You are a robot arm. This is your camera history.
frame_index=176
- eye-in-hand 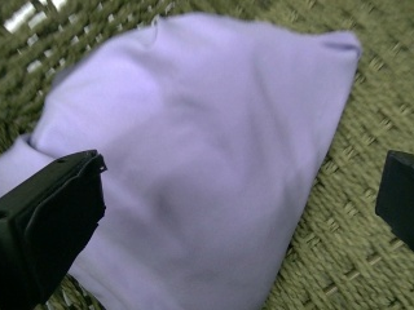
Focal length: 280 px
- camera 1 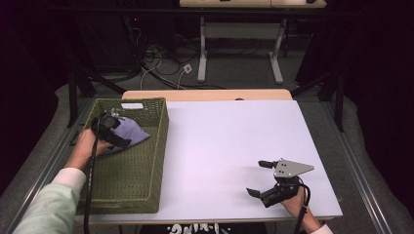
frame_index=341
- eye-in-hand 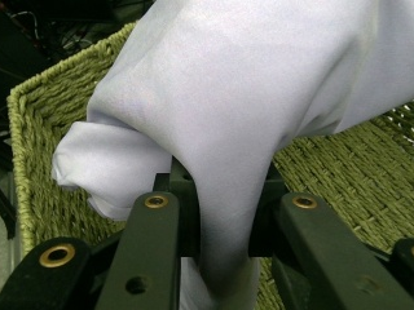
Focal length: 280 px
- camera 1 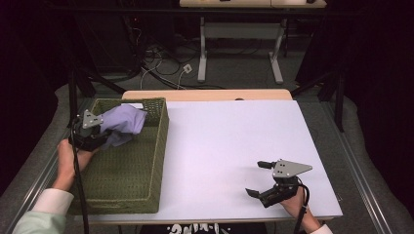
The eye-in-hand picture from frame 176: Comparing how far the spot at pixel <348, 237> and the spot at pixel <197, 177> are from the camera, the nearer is the spot at pixel <197, 177>.
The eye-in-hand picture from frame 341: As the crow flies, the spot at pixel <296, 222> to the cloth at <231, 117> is 0.033 m.
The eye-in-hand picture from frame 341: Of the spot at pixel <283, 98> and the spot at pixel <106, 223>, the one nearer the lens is the spot at pixel <283, 98>.
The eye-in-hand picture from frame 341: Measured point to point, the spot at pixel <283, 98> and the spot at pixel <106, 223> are 0.206 m apart.
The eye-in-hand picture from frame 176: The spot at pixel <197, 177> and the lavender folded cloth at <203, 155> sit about 0.009 m from each other.
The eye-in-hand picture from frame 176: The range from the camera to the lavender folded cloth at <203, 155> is 0.111 m.
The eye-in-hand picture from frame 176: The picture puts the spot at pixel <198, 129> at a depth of 0.112 m.
